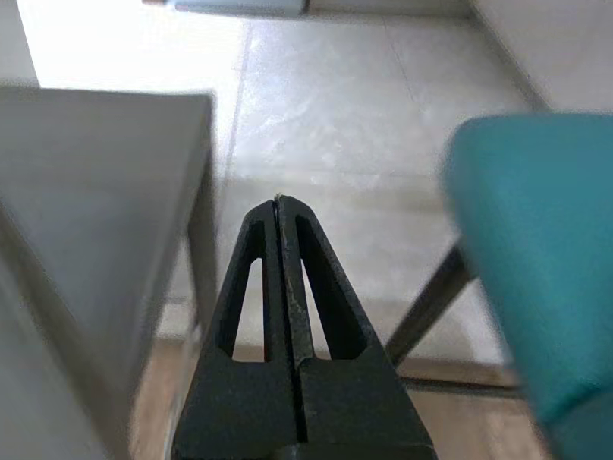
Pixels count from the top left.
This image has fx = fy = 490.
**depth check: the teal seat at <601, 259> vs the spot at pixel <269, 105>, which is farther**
The spot at pixel <269, 105>.

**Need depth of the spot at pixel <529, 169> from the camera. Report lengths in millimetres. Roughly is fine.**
434 millimetres.

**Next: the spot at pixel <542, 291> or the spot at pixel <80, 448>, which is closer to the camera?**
The spot at pixel <80, 448>.

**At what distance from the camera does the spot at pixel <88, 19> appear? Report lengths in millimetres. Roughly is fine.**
2056 millimetres.

